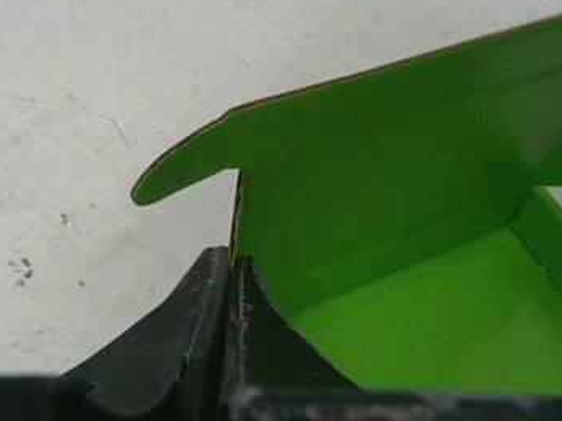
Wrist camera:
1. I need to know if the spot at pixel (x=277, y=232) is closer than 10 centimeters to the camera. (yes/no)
No.
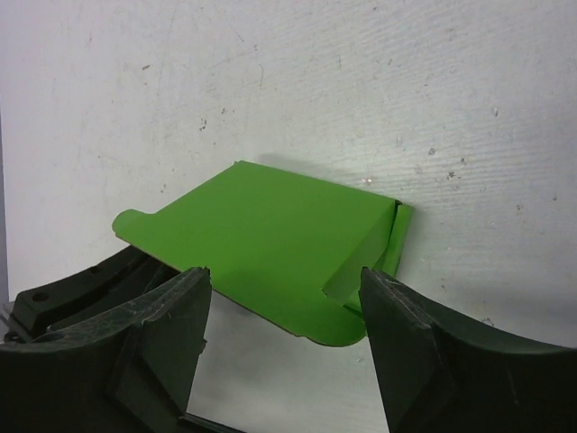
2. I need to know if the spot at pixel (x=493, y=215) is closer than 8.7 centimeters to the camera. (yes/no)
No.
